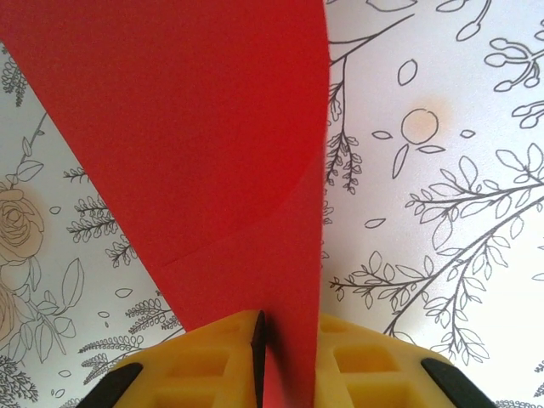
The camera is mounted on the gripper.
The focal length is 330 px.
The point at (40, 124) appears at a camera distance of 10.8 cm.
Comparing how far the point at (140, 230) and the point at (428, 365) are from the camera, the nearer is the point at (428, 365).
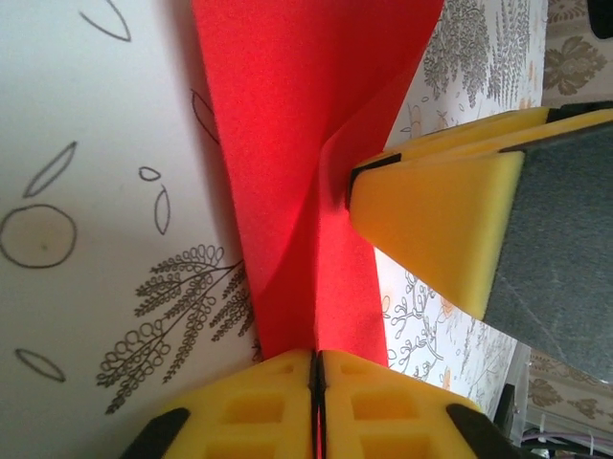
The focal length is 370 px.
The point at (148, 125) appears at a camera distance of 6.2 cm.
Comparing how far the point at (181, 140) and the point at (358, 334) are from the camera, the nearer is the point at (181, 140).
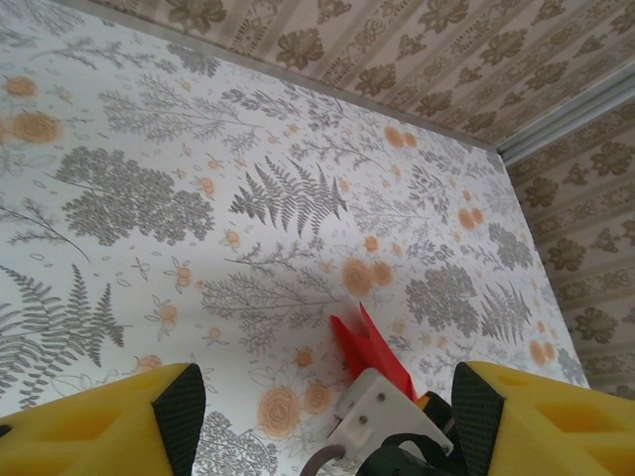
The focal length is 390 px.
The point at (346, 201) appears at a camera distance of 48.8 cm.
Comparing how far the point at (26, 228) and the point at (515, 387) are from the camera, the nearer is the point at (515, 387).
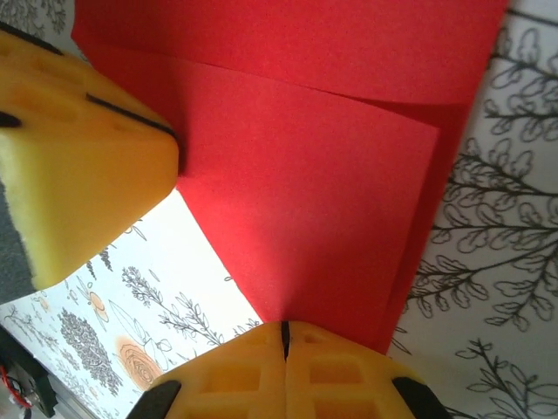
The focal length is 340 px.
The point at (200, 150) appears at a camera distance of 8.3 cm.
